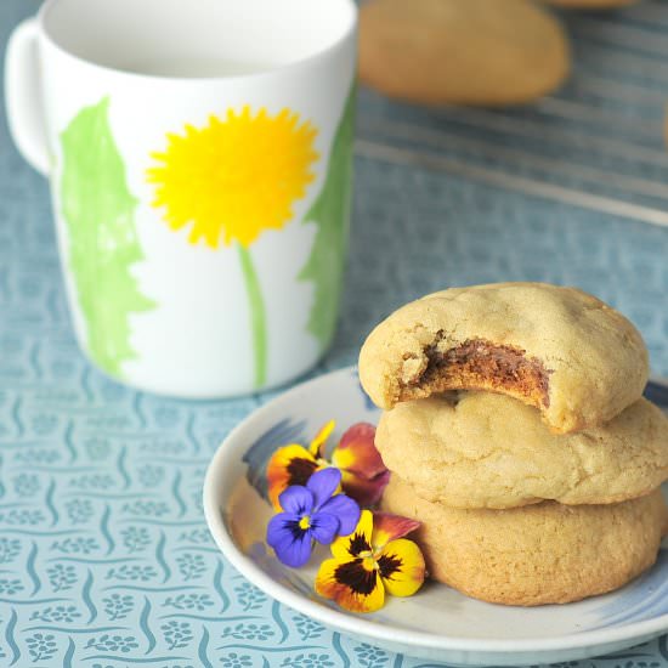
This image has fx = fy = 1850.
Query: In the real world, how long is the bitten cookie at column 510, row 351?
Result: 3 inches end to end.
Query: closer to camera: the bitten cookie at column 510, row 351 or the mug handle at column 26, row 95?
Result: I'd say the bitten cookie.
